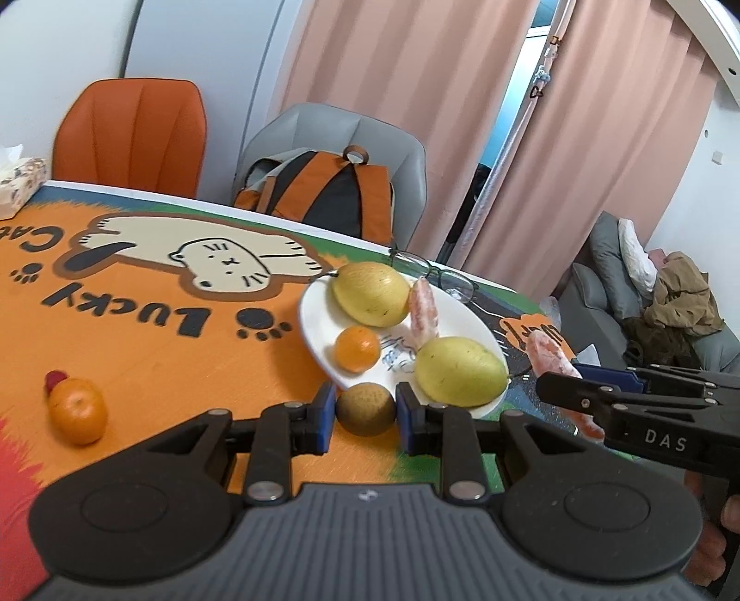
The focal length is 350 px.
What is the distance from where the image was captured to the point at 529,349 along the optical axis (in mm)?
204

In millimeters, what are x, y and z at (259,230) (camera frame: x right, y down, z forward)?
(-149, -107, 452)

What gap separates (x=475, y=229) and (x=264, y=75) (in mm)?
1231

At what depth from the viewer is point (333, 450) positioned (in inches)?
9.14

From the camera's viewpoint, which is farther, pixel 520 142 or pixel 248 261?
pixel 520 142

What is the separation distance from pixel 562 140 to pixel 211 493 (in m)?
1.877

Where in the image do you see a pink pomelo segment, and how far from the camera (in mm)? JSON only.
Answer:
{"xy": [423, 309], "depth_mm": 319}

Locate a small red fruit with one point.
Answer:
[55, 378]

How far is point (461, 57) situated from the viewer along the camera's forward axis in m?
1.172

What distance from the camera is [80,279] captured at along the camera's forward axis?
262mm

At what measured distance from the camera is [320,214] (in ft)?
2.278

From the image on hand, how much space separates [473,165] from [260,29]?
1.133m

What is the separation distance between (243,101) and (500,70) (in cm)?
114.7

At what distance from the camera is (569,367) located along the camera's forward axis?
18.1cm

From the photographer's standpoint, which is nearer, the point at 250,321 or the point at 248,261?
the point at 250,321

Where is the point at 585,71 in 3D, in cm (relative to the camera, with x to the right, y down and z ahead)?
(108.2, -117.1, 113.5)

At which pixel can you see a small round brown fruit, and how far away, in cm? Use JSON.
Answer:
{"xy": [365, 408], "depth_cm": 13.3}

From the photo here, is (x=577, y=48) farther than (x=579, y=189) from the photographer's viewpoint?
No

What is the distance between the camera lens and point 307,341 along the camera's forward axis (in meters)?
0.255

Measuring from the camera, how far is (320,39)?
1104 millimetres
